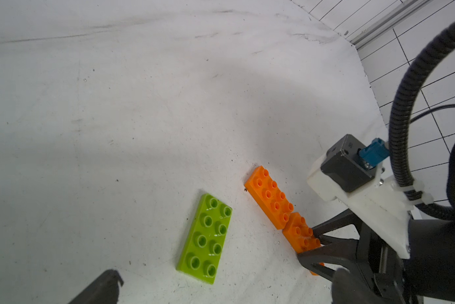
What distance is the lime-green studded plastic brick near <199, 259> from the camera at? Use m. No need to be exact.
0.17 m
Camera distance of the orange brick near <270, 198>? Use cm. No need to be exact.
24 cm
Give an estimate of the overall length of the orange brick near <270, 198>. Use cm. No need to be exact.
7 cm
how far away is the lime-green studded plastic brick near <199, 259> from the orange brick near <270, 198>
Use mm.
104 mm
